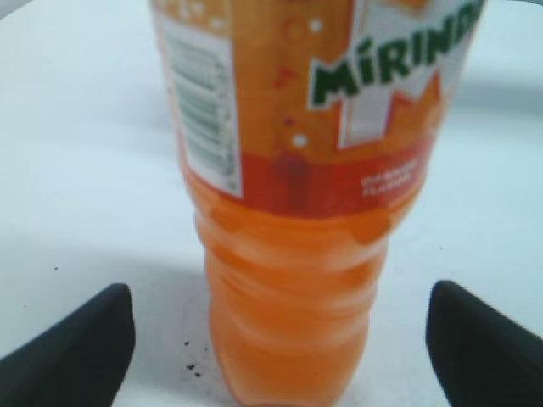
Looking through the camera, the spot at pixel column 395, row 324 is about 18.4 centimeters away.
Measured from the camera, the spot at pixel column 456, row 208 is 23.5 centimeters away.
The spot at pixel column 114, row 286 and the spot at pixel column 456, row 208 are 19.1 centimeters apart.
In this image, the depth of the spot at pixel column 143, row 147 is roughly 27.1 centimeters.
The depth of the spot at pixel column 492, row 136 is 28.4 centimeters.
